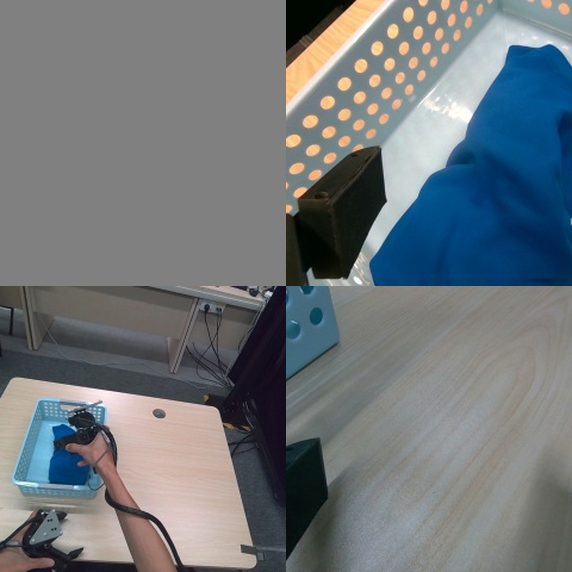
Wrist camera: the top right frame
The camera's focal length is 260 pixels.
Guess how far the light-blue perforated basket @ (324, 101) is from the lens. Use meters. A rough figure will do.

0.16 m.

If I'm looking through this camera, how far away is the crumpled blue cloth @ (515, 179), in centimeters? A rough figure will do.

12 cm or so.

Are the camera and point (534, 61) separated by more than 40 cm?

no

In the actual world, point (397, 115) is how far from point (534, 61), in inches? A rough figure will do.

Straight line: 4 in.

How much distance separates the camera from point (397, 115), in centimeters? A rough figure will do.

Somewhere near 21 cm.

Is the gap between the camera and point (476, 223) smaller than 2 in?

no

